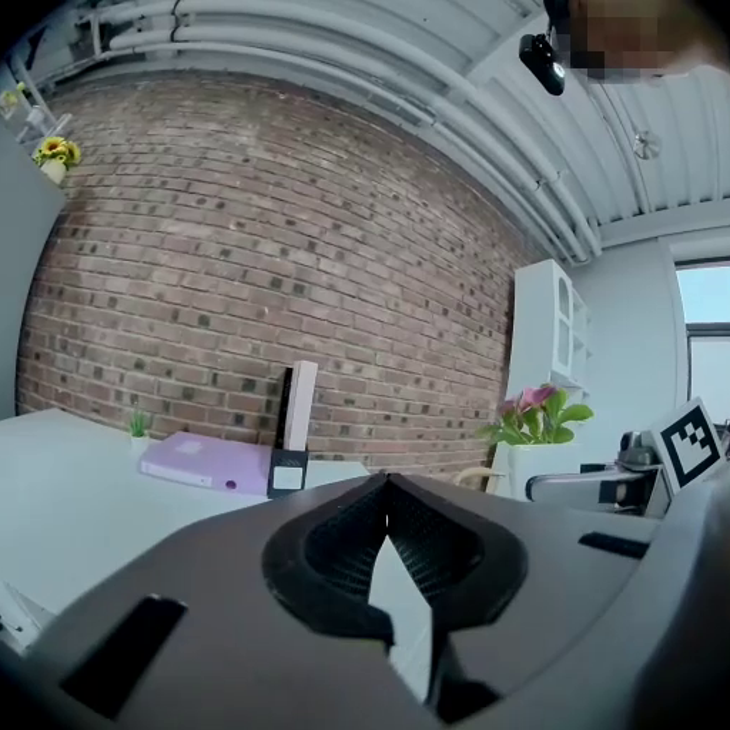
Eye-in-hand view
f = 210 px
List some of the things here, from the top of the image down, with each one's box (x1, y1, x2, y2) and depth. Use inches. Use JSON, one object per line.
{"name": "white wall cabinet", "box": [508, 261, 592, 399], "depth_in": 38.8}
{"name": "black and white binder", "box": [267, 361, 318, 498], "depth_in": 17.3}
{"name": "purple binder", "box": [138, 432, 272, 496], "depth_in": 15.8}

